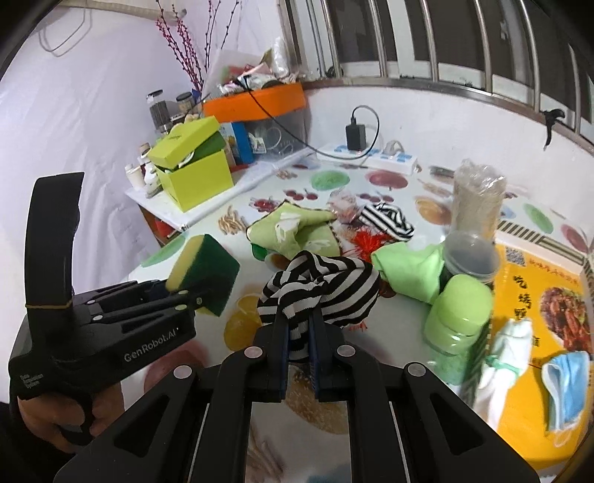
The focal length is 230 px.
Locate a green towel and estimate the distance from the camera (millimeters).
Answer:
(293, 230), 258 millimeters

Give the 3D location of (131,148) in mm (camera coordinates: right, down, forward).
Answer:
(-729, -452, 750)

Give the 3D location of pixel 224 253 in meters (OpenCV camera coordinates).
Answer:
(-0.059, 0.004, 0.181)

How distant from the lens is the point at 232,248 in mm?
328

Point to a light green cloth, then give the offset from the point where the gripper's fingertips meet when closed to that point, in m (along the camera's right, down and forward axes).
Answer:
(405, 271), offset (0.107, -0.015, 0.078)

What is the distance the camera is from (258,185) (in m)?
0.48

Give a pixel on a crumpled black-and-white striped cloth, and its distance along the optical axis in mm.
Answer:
[323,288], 117 mm

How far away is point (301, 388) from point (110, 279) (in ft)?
3.83

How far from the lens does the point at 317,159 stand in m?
0.57

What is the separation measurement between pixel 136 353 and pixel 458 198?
0.30 meters

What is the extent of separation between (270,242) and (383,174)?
0.32 metres

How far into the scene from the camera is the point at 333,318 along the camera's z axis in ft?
0.40

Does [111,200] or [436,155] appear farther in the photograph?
[111,200]

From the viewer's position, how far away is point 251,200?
41.9cm

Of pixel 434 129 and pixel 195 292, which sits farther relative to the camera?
pixel 434 129

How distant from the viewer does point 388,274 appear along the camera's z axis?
0.709ft

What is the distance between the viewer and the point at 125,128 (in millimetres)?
683

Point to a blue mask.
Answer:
(564, 383)

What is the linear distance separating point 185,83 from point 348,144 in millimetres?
883

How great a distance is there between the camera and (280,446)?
13.1 centimetres

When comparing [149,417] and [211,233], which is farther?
[211,233]

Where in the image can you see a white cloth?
[501,357]
